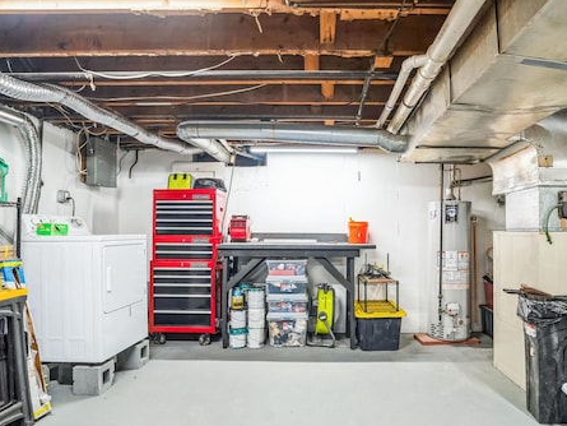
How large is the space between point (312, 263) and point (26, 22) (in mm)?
3686

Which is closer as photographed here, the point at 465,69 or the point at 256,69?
the point at 465,69

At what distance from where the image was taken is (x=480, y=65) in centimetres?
188

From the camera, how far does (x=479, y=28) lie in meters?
1.92

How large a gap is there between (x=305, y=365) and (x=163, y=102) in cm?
291

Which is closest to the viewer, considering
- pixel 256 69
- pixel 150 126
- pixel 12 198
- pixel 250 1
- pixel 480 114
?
pixel 250 1

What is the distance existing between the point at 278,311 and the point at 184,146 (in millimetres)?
2441

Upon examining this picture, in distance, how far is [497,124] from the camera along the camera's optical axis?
2596 millimetres

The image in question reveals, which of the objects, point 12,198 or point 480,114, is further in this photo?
point 12,198

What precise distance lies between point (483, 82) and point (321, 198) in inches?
131

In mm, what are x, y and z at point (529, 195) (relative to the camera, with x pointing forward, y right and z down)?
(3013, 2175, -154)

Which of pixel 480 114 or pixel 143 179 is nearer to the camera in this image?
pixel 480 114

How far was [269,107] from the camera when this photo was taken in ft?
13.3

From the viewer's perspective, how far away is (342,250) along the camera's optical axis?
4.27 meters

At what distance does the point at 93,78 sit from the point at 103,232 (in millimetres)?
2716

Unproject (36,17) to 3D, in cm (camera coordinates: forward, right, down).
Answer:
(279, -164, -131)

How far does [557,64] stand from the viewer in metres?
1.69

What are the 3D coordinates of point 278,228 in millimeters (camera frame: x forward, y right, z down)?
(5279, -42, 231)

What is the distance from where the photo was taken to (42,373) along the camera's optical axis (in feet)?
10.1

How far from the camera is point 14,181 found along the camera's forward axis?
390cm

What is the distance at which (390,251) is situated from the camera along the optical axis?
5.00 m

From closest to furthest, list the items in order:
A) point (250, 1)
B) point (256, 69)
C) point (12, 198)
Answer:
1. point (250, 1)
2. point (256, 69)
3. point (12, 198)

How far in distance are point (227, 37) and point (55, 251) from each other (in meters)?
2.28
